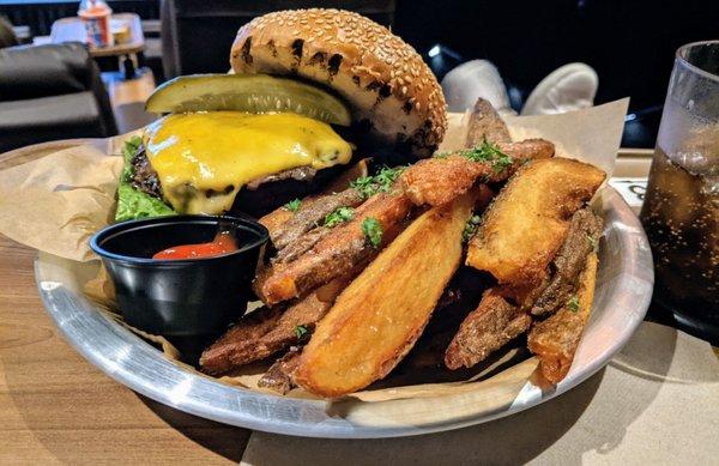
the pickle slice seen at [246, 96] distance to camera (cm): 45
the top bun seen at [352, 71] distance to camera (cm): 44
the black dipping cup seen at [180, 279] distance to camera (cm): 35
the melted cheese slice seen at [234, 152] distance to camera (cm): 41
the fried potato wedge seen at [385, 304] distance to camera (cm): 31
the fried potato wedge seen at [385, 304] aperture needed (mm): 29
